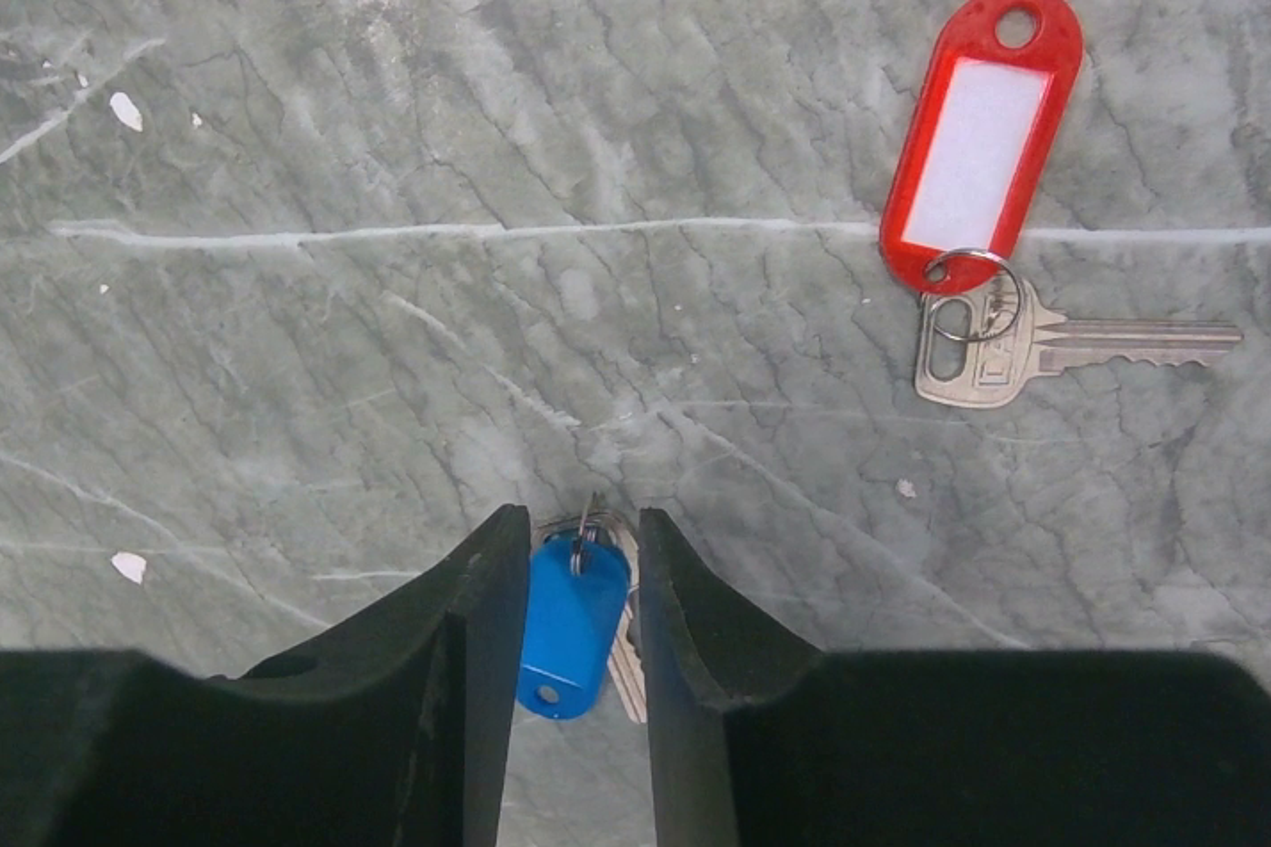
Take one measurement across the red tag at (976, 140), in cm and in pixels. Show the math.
True size ≈ 2.3 cm
Endpoints: (911, 119), (1044, 163)
Size in pixels = √((1044 − 911)² + (163 − 119)²) = 140 px
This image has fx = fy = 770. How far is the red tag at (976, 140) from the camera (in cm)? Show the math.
Depth = focal length × true size / size in pixels = 770 × 2.3 / 140 = 12.6 cm
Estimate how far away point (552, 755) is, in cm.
18.6
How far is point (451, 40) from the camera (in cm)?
13.9
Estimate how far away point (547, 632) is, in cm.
16.9
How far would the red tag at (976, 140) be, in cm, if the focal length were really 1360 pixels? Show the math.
Depth = focal length × true size / size in pixels = 1360 × 2.3 / 140 = 22.3 cm
